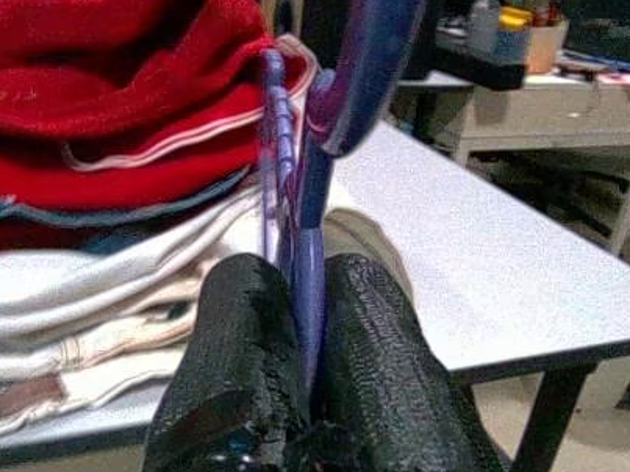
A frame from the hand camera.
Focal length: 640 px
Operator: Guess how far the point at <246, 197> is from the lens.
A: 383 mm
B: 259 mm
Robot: A
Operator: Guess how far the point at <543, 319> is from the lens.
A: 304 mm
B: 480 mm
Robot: B
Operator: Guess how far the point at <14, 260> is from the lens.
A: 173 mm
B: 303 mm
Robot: B
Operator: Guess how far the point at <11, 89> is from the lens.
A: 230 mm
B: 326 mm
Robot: B
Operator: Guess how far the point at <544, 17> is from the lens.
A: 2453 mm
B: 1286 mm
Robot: B
